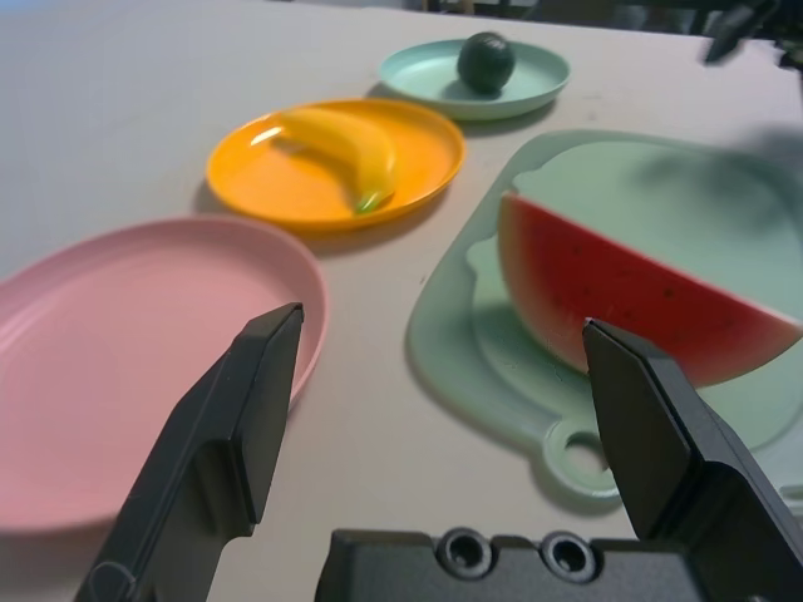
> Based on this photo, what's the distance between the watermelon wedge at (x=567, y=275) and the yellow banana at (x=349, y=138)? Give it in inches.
9.0 in.
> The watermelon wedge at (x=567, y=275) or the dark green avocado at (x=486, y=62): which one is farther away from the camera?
The dark green avocado.
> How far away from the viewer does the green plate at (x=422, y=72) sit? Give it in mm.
537 mm.
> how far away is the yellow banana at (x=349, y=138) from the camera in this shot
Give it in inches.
14.9 in.
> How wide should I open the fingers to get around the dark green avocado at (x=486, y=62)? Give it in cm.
5.3 cm.
